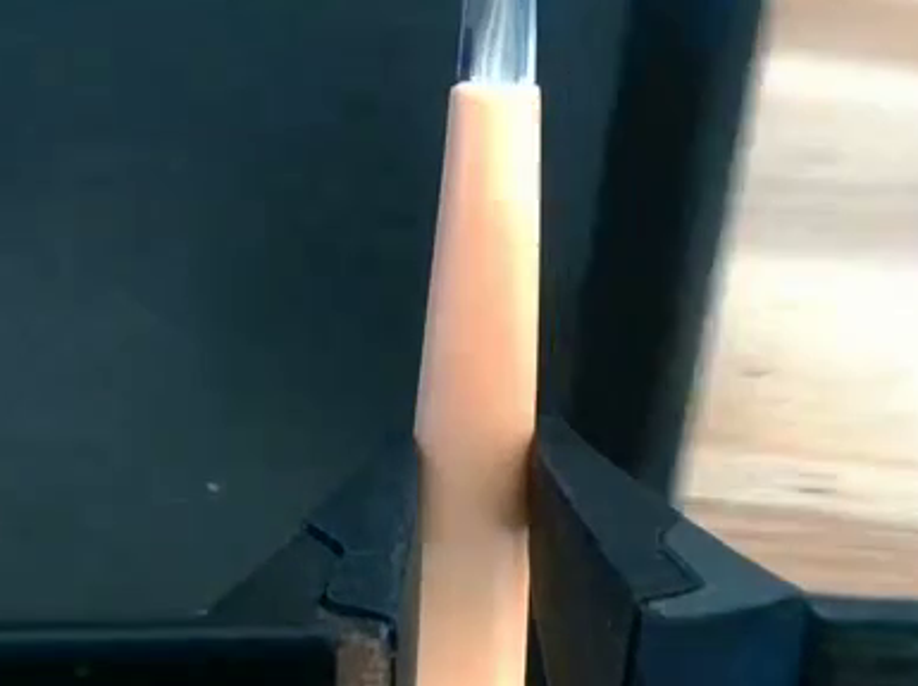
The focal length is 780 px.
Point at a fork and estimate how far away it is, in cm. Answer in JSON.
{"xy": [487, 253], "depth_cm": 9.6}
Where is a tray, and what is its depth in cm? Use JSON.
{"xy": [46, 253], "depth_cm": 17.2}
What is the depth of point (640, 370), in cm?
17.0
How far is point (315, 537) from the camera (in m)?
0.071
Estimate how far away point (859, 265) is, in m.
0.174
